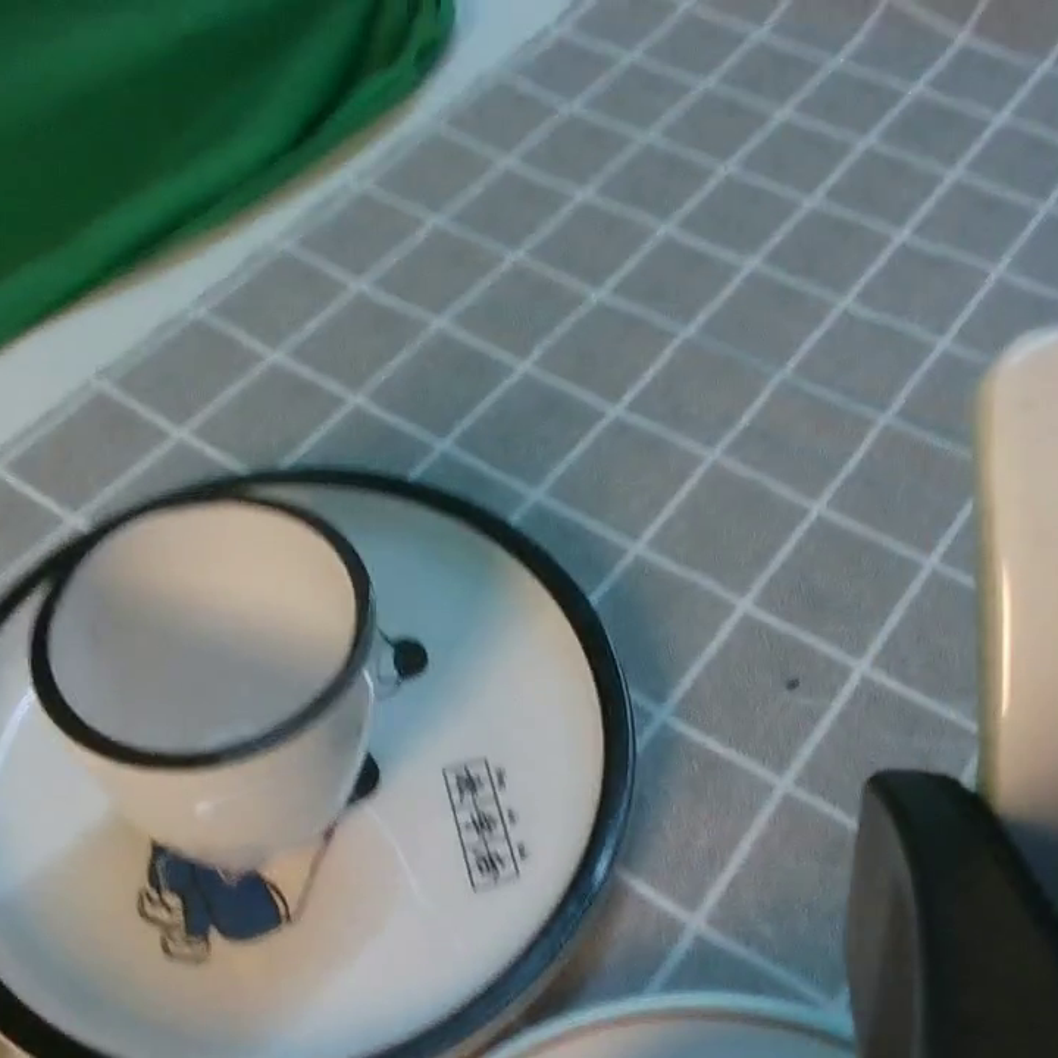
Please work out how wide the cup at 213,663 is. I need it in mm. 69mm.
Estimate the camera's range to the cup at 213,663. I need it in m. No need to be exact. 0.31m.
